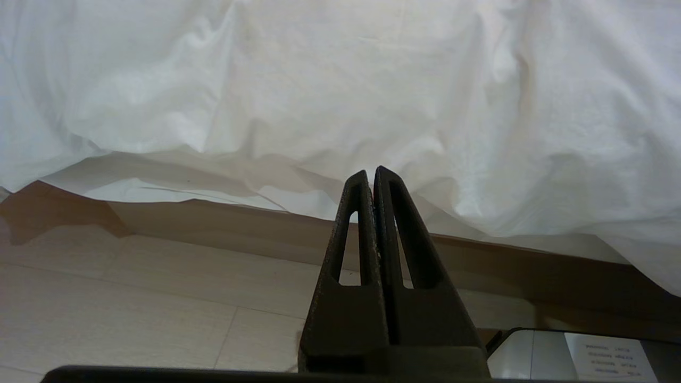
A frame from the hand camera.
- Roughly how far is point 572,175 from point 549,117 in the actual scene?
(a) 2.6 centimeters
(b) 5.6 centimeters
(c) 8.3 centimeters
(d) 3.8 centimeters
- b
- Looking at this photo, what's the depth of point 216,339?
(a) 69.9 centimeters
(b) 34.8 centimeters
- a
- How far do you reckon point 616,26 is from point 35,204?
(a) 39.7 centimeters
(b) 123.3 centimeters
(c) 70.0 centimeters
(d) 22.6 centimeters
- b
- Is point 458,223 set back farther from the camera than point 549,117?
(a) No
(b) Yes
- b
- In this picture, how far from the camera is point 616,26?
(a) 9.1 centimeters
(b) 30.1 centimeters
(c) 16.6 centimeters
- b
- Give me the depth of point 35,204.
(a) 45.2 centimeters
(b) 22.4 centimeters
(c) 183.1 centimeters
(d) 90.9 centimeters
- d
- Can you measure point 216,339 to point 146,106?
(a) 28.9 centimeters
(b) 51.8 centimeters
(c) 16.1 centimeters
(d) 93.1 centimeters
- b
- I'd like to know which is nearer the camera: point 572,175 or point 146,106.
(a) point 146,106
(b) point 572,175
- b
